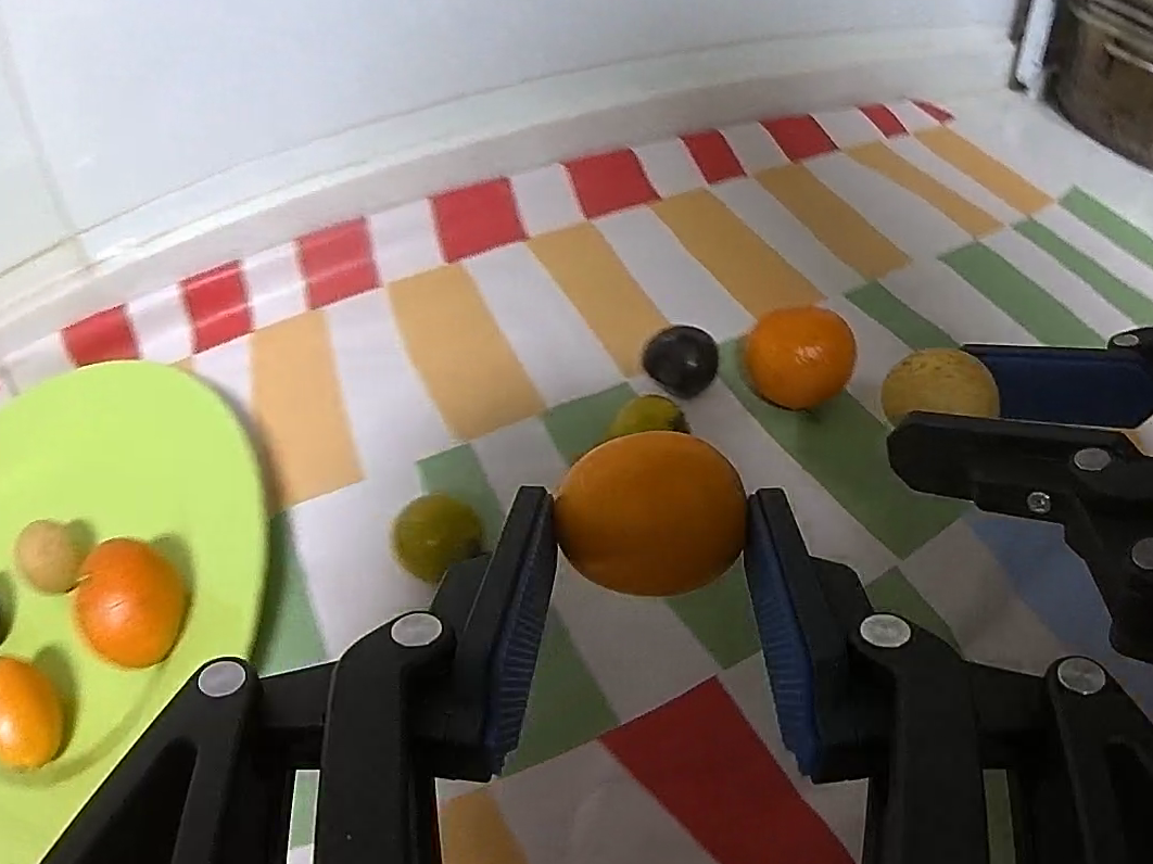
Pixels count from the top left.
> need width of the large orange at (653,515)
Reply in plain English.
I'd put it at 0.034 m.
> Which is at a greater distance from the camera, the striped cloth at (539,827) or the green plate at (148,426)? Reply in plain English.
It would be the green plate.
> What is the depth value of the large orange at (653,515)? Reply in plain English.
Its depth is about 0.109 m.
> Could you tell me how far apart the green plate at (148,426) and the striped cloth at (539,827) really are? Reply in plain English.
Just about 0.205 m.
